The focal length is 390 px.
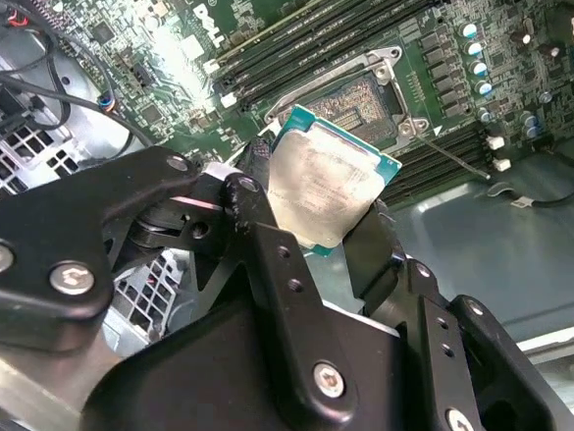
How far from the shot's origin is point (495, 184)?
28.8 centimetres

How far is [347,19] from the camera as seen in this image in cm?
24.0

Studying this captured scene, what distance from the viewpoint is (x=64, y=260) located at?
62 millimetres

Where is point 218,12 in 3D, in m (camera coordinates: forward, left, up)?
(0.241, 0.043, 0.127)

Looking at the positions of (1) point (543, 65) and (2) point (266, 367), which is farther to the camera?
(1) point (543, 65)

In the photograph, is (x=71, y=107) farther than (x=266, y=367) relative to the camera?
Yes

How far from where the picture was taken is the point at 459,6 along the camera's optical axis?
23.5cm

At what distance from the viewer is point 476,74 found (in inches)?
9.84

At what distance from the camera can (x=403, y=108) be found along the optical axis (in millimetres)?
269

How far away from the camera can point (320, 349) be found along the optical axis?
0.067 metres

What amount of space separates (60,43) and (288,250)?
0.254 meters

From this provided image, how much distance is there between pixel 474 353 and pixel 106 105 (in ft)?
0.836

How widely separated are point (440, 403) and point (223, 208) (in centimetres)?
6.9

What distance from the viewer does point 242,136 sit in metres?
0.289

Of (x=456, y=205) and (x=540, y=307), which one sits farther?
(x=456, y=205)

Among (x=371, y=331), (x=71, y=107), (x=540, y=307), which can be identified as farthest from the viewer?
(x=71, y=107)

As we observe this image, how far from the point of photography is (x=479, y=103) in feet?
0.883

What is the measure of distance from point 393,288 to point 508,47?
0.216 meters

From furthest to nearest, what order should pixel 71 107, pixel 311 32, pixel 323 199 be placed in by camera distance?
pixel 71 107, pixel 311 32, pixel 323 199

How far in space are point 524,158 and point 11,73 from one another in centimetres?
36.8

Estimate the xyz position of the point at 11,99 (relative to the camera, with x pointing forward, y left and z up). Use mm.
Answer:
(227, 162, 68)

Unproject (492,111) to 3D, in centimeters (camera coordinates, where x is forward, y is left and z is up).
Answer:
(27.1, -14.5, 7.3)

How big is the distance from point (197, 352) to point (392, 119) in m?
0.246
